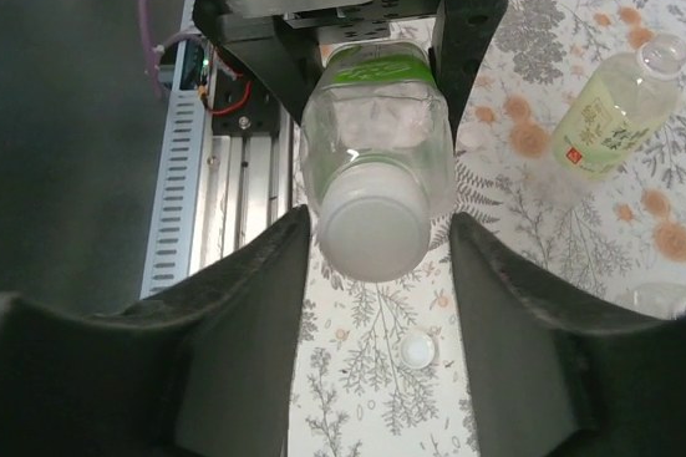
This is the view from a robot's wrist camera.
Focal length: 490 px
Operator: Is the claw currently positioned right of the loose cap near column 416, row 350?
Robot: No.
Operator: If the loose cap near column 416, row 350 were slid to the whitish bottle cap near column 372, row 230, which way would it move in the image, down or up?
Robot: Up.
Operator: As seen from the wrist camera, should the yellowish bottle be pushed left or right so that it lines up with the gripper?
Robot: Left.
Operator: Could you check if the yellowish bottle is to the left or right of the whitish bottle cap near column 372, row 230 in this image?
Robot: Right.
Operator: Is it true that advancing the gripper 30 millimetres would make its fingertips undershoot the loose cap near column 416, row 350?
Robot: Yes.
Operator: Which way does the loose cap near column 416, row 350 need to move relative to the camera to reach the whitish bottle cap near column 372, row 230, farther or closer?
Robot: Closer.
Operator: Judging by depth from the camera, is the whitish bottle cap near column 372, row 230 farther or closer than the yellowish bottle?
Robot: Closer.
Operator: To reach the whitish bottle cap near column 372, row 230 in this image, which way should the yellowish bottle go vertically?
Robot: Down.
